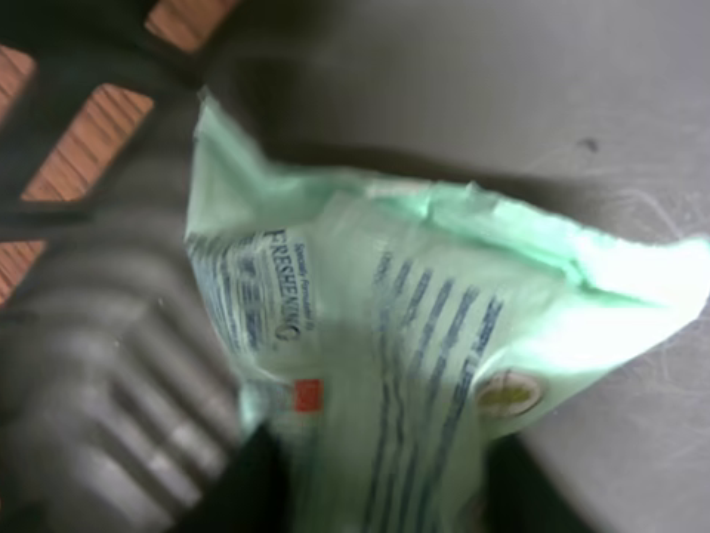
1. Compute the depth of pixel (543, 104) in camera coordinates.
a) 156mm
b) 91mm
b) 91mm
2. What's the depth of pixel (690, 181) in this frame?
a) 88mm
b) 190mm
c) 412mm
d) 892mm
a) 88mm
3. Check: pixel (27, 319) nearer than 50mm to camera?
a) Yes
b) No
b) No
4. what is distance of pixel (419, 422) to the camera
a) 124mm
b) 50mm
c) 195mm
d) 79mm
d) 79mm
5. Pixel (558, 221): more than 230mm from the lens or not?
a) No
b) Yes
a) No
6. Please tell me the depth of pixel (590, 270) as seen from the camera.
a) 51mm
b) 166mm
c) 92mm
c) 92mm
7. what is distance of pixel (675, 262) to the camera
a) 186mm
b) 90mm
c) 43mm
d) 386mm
b) 90mm
